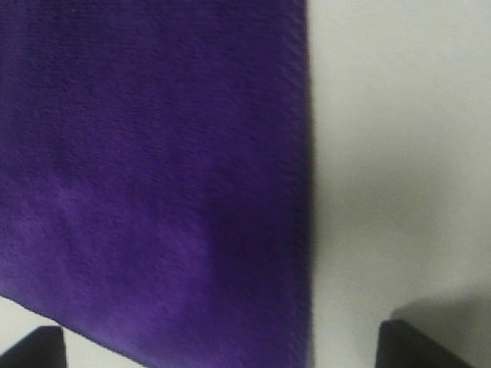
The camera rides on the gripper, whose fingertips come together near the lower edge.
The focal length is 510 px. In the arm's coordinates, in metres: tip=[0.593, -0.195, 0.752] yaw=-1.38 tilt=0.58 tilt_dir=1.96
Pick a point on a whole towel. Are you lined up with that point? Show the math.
Whole towel: at (102, 153)
Spot straight below the gripper: (267, 309)
Gap right in the image ≈ -0.064 m
Gap up in the image ≈ 0.030 m
Image right, in the arm's axes = (cos(yaw), sin(yaw)) = (cos(-1.38), sin(-1.38)) = (0.190, -0.982)
Image up, in the arm's axes = (-sin(yaw), cos(yaw)) = (0.982, 0.190)
Move = gap right × image right + gap up × image up = -0.064 × (0.190, -0.982) + 0.030 × (0.982, 0.190) = (0.017, 0.069) m
Target = tip + move = (0.593, -0.195) + (0.017, 0.069) = (0.610, -0.126) m
Distance to move = √(0.017² + 0.069²) = 0.071 m
Lined up (within 0.02 m)? 0.071 ≥ 0.02, so no
